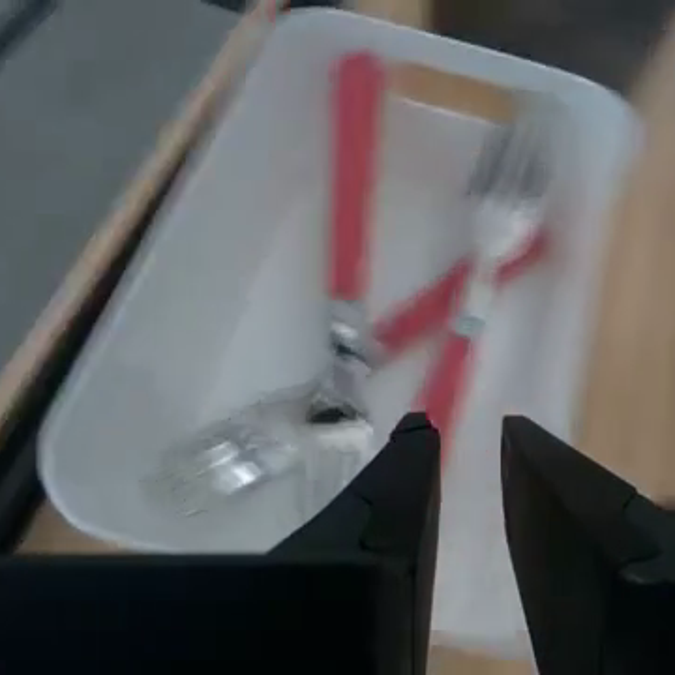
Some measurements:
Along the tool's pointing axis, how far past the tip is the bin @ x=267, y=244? 16.0 cm
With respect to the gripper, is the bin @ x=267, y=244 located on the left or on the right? left
